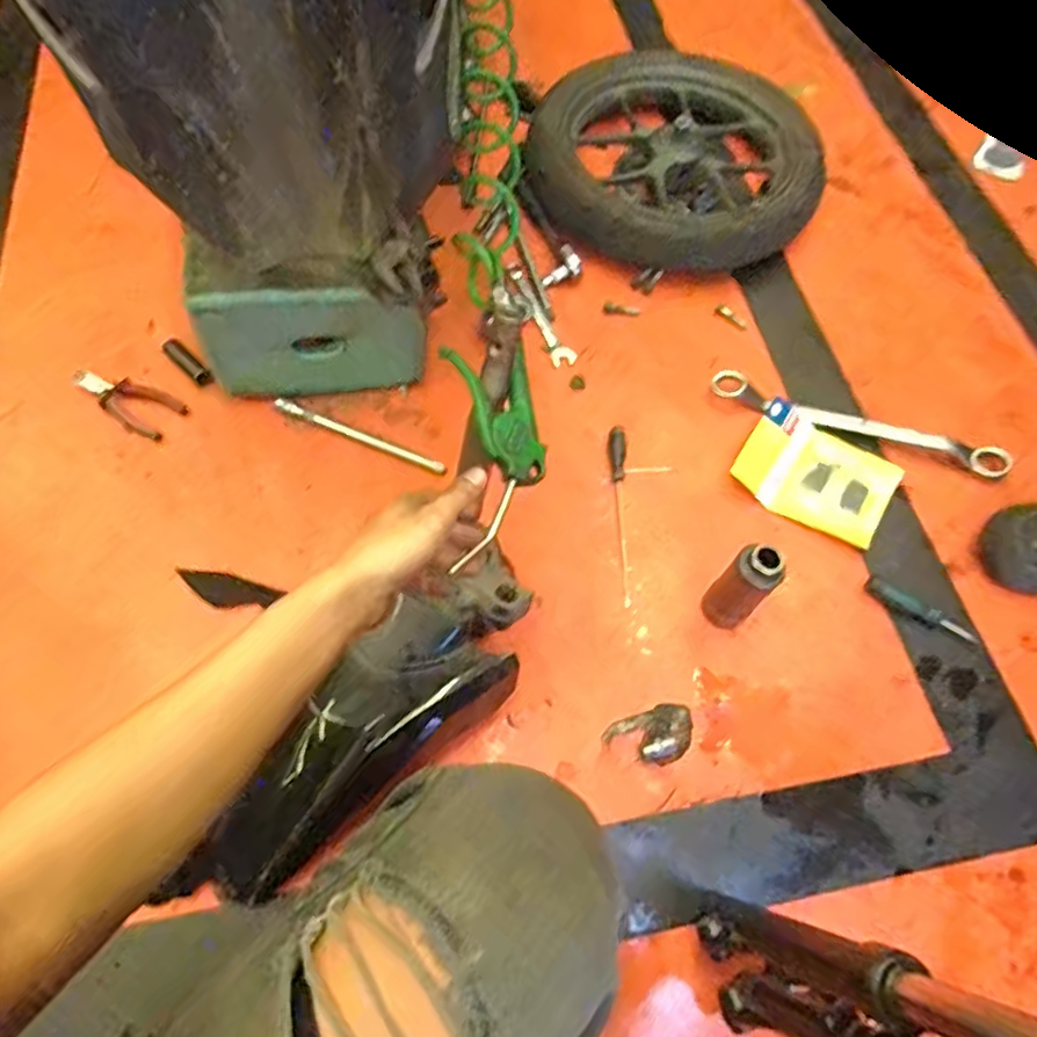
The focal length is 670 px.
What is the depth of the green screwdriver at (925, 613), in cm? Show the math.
Opposite edges: (866, 584), (977, 645)
Real size parallel to the image plane ≈ 15.1 cm
Apparent size = √((977 − 866)² + (645 − 584)²) = 127 px
Distance = focal length × real size ÷ apparent size = 670 × 15.1 ÷ 127 = 79.7 cm
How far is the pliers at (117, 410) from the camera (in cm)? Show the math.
Opposite edges: (81, 371), (187, 415)
Real size parallel to the image plane ≈ 15.2 cm
Apparent size = √((187 − 81)² + (415 − 371)²) = 115 px
Distance = focal length × real size ÷ apparent size = 670 × 15.2 ÷ 115 = 88.6 cm
